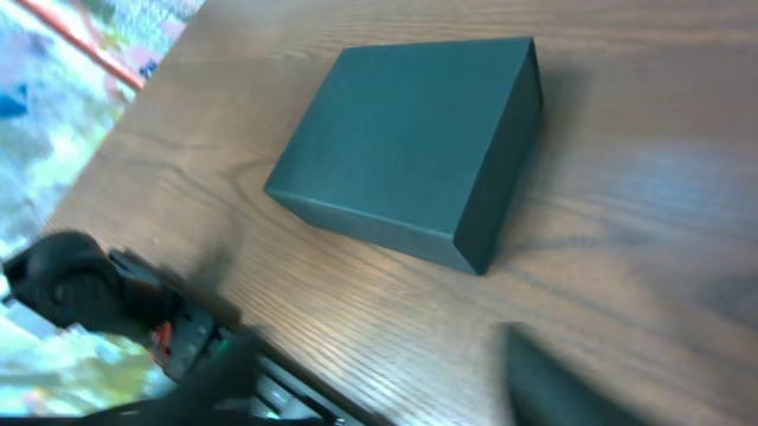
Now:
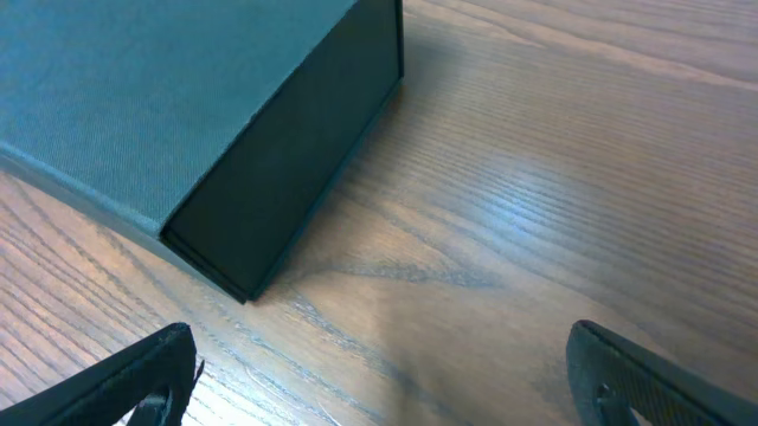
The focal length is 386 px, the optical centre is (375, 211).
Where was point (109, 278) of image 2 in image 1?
[388, 275]
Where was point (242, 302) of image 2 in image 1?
[478, 275]
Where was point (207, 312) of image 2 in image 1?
[456, 285]
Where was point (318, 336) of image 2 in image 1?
[531, 289]
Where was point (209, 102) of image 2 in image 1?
[450, 166]
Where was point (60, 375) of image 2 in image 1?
[381, 329]
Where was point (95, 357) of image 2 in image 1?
[398, 319]
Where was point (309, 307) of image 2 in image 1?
[521, 273]
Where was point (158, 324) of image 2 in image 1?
[427, 296]
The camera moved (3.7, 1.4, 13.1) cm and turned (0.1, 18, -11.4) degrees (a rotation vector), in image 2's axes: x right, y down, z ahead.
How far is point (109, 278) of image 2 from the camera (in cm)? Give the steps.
Same point in image 1: (388, 275)
Lens distortion: small
Without the rotation = (388, 275) rotated by (-0.1, -18, 11.4) degrees = (251, 267)
Shift in x = 251 − 109 = 142 px
Pixels from centre = 251 − 375 = -124 px
Depth = (focal length × move right − pixels from centre × move ahead) / shift = (386 × 3.7 − (-124) × 13.1) / 142 = (1428.2 − (-1624.4)) / 142 = 3052.6 / 142 = 21.5 cm
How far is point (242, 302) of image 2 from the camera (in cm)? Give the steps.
Same point in image 1: (478, 275)
Lens distortion: small
Without the rotation = (478, 275) rotated by (-0.1, -18, 11.4) degrees = (341, 281)
Shift in x = 341 − 242 = 99 px
Pixels from centre = 341 − 375 = -34 px
Depth = (focal length × move right − pixels from centre × move ahead) / shift = (386 × 3.7 − (-34) × 13.1) / 99 = (1428.2 − (-445.4)) / 99 = 1873.6 / 99 = 18.9 cm
